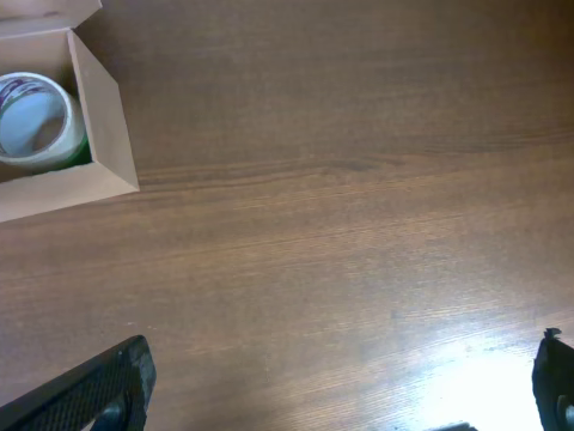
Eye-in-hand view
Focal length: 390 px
I need to move sideways to line up with the cardboard box @ (x=22, y=40), and the move is 30.1 centimeters left.
The TCP, moving up or down in the tool frame to center on the cardboard box @ (x=22, y=40), needs to go 7.0 centimeters up.
The fingertips would come level with the cardboard box @ (x=22, y=40) after a forward move of 31.7 centimeters.
